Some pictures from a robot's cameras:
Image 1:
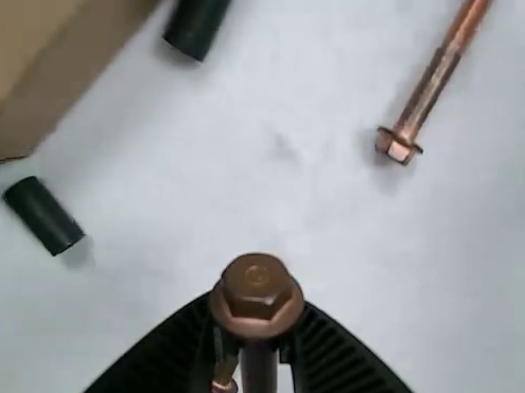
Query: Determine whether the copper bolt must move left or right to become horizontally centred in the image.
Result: left
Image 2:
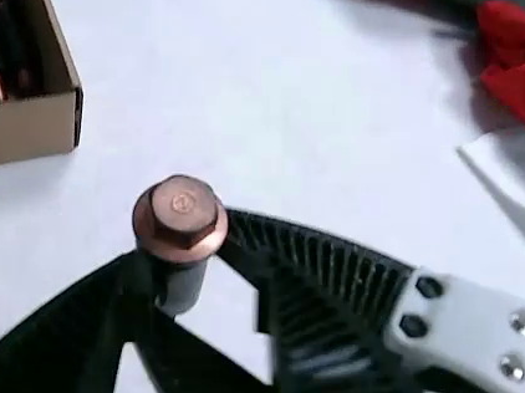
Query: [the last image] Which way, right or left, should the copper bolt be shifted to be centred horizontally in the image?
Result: right
